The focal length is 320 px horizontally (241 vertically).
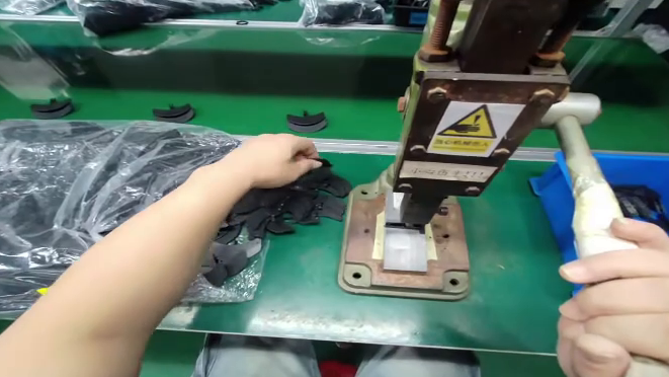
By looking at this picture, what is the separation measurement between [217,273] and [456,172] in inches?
13.19

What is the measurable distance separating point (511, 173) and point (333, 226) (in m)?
0.333

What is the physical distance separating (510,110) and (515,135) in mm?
30

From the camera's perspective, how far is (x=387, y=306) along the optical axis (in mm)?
390

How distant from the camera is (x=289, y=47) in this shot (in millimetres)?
1148

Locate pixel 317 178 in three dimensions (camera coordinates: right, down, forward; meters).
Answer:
(-0.028, -0.022, 0.547)

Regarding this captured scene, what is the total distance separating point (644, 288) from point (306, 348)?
1.723 ft

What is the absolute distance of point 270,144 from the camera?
0.385 meters

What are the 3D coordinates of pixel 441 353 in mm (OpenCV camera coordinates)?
(175, 361, 496)

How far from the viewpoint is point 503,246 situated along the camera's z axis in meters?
0.459

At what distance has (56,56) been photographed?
188.8cm

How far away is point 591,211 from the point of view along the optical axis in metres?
0.205

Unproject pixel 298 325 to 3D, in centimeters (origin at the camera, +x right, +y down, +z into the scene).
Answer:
(-4.3, 21.9, 36.9)

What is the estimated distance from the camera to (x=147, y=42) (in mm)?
1123

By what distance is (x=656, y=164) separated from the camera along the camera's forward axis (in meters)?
0.548

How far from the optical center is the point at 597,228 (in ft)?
0.643

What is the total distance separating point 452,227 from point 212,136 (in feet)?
1.438

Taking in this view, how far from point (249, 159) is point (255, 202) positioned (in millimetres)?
163
